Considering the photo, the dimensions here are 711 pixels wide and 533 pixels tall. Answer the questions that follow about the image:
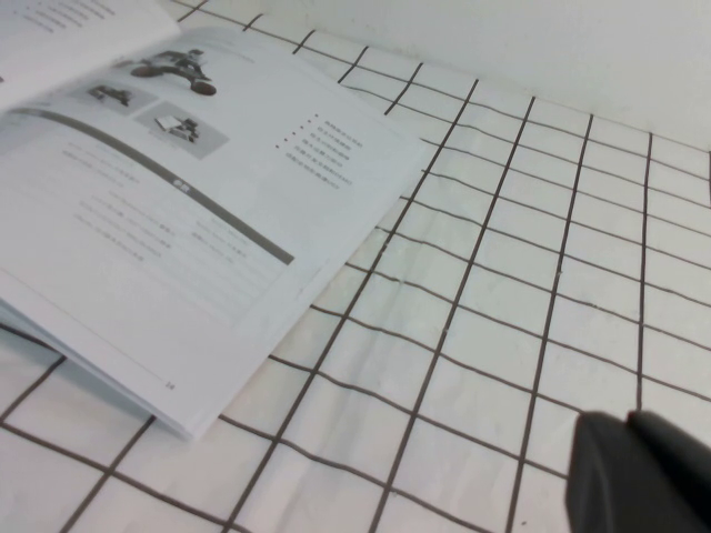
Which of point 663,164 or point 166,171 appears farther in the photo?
point 663,164

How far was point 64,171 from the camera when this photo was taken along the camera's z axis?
324mm

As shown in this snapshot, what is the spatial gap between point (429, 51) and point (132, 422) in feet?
1.39

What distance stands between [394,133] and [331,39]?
15.1cm

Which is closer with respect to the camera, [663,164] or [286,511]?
[286,511]

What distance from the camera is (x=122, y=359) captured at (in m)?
0.27

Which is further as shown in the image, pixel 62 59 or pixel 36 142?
pixel 62 59

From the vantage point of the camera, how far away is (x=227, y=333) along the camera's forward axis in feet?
0.99

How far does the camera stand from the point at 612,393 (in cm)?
33.2

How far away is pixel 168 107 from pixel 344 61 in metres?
0.20

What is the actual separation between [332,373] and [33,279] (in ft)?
0.43

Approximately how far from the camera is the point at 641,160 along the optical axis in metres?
0.52

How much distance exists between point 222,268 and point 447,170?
194mm

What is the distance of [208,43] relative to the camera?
46.1 centimetres

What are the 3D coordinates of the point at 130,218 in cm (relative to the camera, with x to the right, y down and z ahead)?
(-10.5, -3.0, 31.9)

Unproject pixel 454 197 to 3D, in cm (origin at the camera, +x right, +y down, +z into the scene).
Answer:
(6.5, -5.4, 43.2)

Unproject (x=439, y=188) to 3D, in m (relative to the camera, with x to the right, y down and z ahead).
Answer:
(0.055, -0.060, 0.436)

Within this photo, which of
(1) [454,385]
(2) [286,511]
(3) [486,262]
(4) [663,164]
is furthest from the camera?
(4) [663,164]

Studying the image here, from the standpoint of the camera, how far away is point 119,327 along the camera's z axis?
11.11 inches

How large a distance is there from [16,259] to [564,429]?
0.25 m

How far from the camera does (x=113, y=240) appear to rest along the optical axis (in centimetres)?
30.8

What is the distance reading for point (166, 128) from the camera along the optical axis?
37.1 cm

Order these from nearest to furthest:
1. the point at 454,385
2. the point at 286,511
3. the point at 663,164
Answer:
the point at 286,511
the point at 454,385
the point at 663,164
